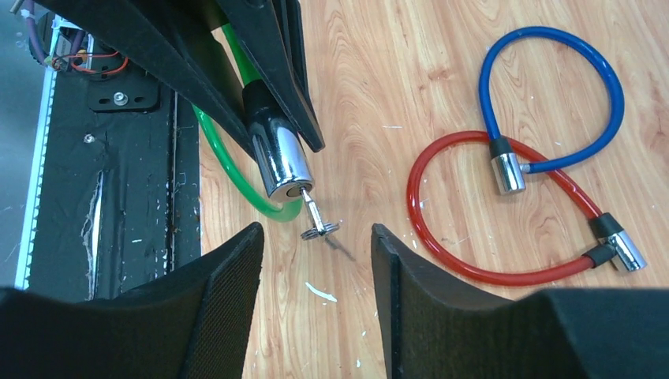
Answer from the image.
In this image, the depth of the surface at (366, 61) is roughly 41 cm.
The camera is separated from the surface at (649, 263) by 36 cm.
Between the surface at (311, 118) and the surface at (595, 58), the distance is 46 cm.
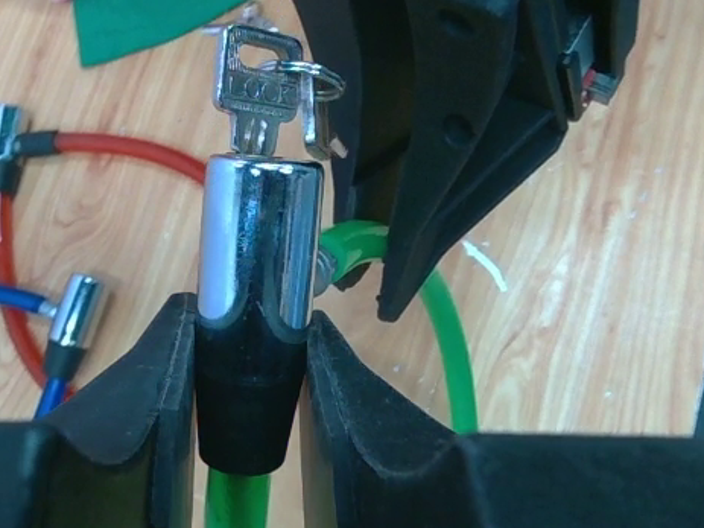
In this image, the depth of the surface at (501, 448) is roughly 4 cm.
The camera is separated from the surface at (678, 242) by 35 cm.
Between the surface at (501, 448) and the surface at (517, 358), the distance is 32 cm.
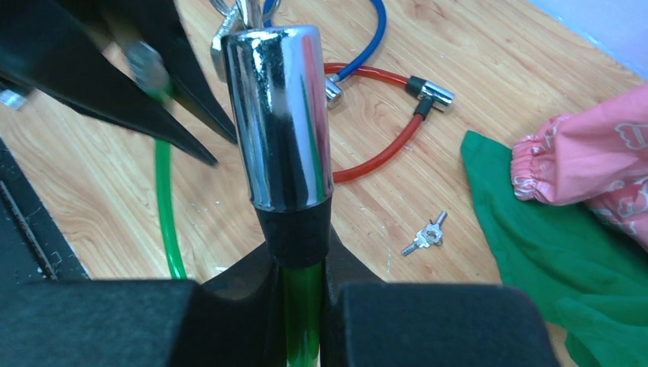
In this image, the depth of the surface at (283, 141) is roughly 7 cm.
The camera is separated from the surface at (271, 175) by 7 cm.
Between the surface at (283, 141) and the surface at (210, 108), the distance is 11 cm.
